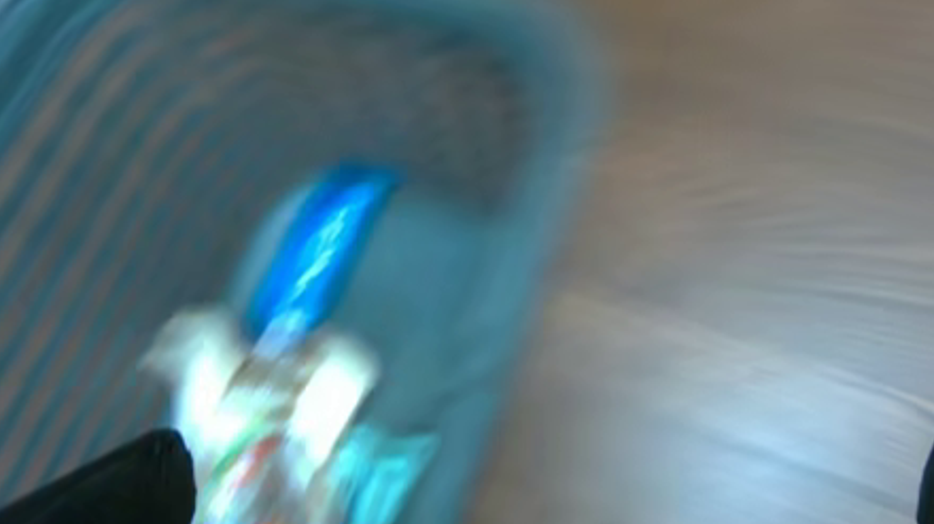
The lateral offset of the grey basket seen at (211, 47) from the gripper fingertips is 7.7 in to the left.
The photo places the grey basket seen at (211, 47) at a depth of 15.7 in.
